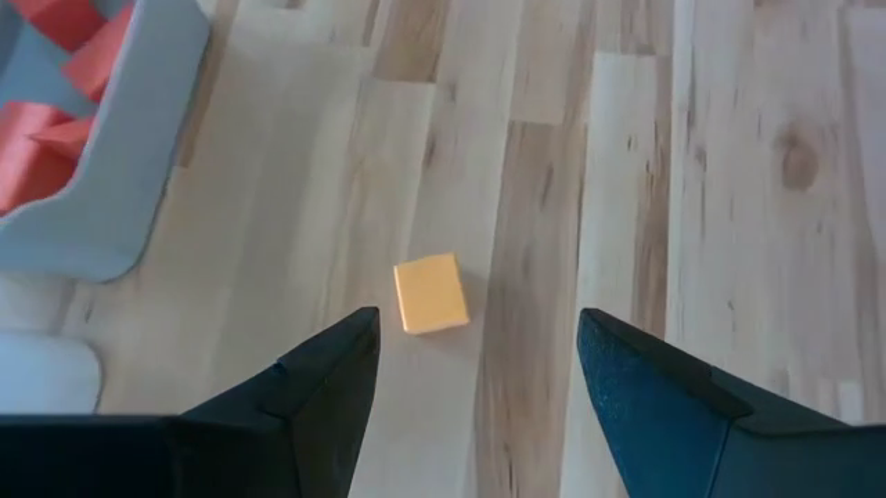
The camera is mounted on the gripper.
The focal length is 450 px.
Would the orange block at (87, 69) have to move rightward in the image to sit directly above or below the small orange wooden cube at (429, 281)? yes
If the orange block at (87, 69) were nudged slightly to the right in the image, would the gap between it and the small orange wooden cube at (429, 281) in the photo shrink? yes
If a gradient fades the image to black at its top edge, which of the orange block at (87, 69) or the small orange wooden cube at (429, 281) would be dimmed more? the orange block
